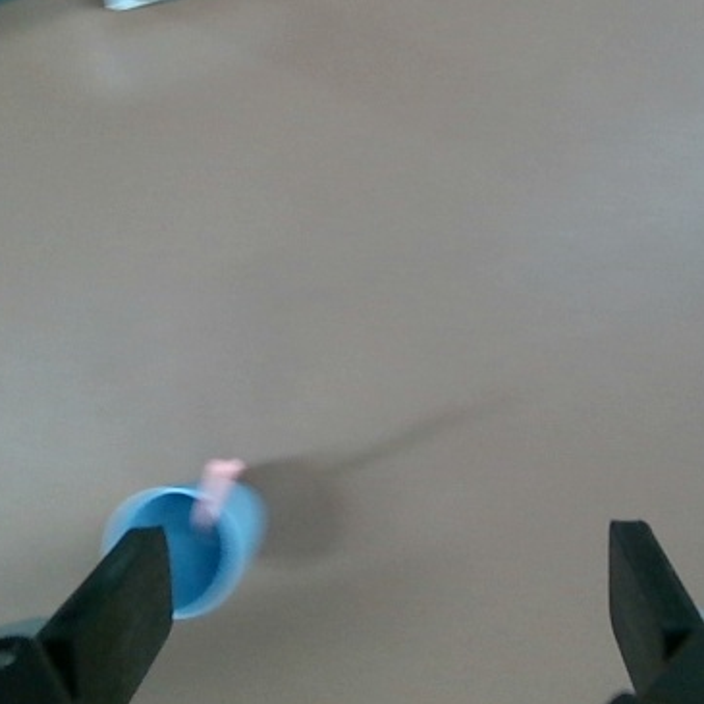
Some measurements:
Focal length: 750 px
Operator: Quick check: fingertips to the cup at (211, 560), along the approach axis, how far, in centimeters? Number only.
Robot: 33.6
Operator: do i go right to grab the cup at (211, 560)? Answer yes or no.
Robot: No
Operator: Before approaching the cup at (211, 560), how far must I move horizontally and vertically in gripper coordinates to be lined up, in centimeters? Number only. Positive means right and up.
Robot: -14.6, -18.6
